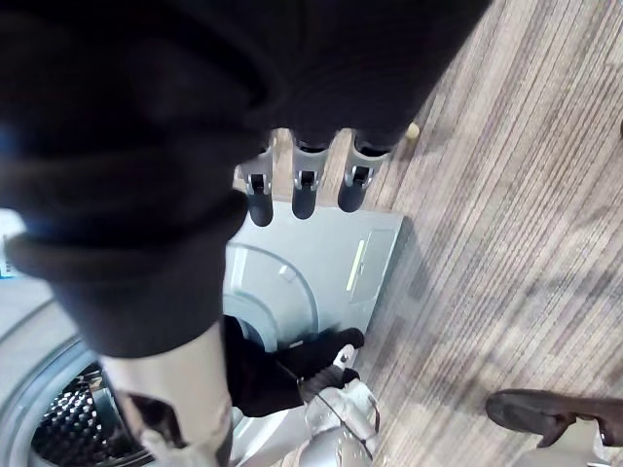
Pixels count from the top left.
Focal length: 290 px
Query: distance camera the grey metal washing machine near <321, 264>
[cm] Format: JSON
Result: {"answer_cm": 43.2}
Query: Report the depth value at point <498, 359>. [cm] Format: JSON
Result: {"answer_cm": 48.9}
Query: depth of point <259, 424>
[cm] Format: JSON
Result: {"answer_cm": 49.7}
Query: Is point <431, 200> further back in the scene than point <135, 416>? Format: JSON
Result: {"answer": true}
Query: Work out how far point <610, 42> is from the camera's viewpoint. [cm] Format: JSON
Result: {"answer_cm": 36.6}
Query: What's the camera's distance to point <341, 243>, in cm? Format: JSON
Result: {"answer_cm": 44.7}
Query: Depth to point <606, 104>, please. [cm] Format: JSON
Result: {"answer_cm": 37.5}
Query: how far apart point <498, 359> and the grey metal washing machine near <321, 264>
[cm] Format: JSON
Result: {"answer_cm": 34.6}
